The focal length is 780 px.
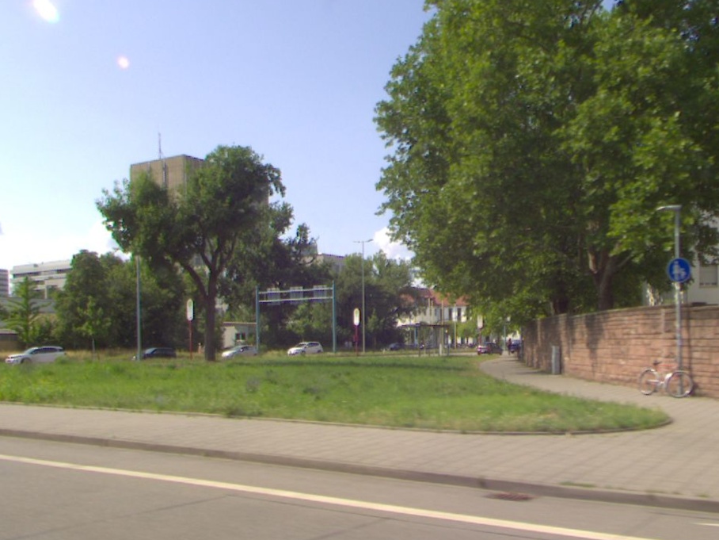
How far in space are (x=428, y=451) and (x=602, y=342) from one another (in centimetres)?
1573

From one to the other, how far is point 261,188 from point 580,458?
103 feet

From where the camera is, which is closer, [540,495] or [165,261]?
[540,495]

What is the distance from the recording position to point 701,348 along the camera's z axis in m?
18.7

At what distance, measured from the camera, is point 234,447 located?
11881 millimetres

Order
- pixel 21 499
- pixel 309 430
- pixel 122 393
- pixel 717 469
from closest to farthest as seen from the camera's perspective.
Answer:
pixel 21 499
pixel 717 469
pixel 309 430
pixel 122 393

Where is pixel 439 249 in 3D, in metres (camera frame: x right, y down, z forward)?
(3.49, -0.82, 33.64)

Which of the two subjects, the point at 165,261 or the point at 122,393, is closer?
the point at 122,393

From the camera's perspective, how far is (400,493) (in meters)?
8.77

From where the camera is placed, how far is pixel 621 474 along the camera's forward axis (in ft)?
29.8

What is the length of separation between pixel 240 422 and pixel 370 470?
5.49 meters

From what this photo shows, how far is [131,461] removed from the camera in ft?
37.2

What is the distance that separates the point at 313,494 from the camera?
8.66 meters

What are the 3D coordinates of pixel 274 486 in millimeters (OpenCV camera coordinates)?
(-1020, 2493, 9204)

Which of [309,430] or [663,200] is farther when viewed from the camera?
[663,200]

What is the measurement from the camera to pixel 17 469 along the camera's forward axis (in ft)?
34.5

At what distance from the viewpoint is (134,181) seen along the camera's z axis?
4092cm

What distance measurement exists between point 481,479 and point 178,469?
4224 mm

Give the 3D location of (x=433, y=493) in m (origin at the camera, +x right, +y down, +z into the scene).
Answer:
(0.87, 2.48, 8.78)

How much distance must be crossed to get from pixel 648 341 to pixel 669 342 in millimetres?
1336

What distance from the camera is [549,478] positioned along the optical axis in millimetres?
8985

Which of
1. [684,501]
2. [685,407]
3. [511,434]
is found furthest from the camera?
[685,407]

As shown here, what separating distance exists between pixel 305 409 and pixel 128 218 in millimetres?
25731
